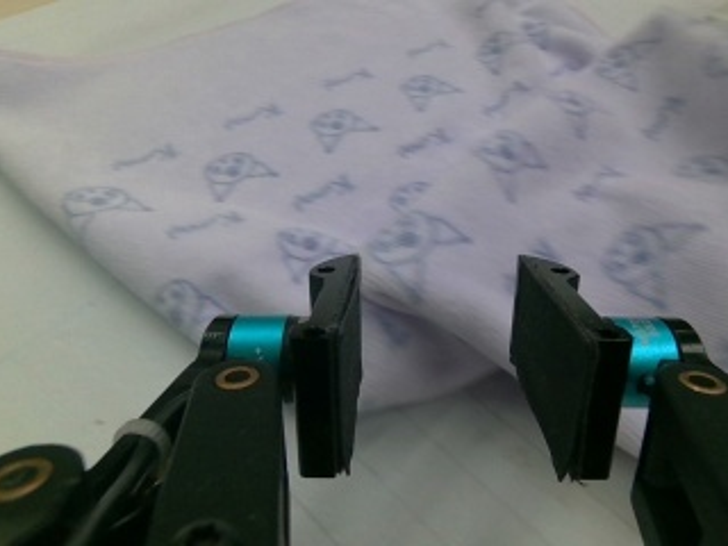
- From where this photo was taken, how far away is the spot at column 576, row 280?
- 3.8 inches.
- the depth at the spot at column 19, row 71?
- 9.8 inches.
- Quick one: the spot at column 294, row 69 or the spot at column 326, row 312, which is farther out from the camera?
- The spot at column 294, row 69.
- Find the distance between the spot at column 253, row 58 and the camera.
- 10.5 inches.
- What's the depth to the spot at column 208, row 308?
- 6.6 inches.
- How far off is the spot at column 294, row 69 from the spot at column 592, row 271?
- 7.1 inches.
